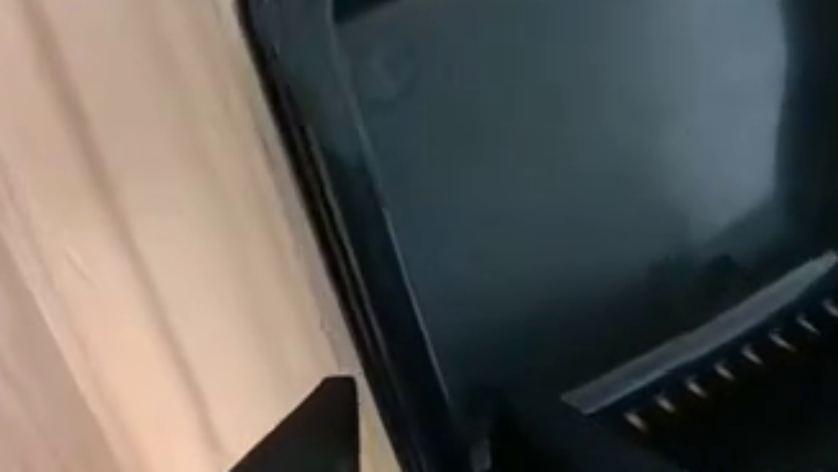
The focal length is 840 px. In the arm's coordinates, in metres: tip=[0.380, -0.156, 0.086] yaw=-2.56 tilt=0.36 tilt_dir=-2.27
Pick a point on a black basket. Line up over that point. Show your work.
Black basket: pixel (723, 57)
Spot straight below the gripper: (298, 273)
Error right in the image ≈ 0.097 m
Error up in the image ≈ 0.043 m
Image right, in the arm's axes = (cos(yaw), sin(yaw)) = (cos(-2.56), sin(-2.56)) = (-0.836, -0.549)
Image up, in the arm's axes = (-sin(yaw), cos(yaw)) = (0.549, -0.836)
Move = error right * image right + error up * image up = 0.097 * (-0.836, -0.549) + 0.043 * (0.549, -0.836) = (-0.057, -0.089) m
Goal = tip + move = (0.380, -0.156) + (-0.057, -0.089) = (0.323, -0.245) m
Distance to move = sqrt((-0.057)^2 + (-0.089)^2) = 0.106 m
Lined up already (within 0.02 m)? 0.106 >= 0.02, so no
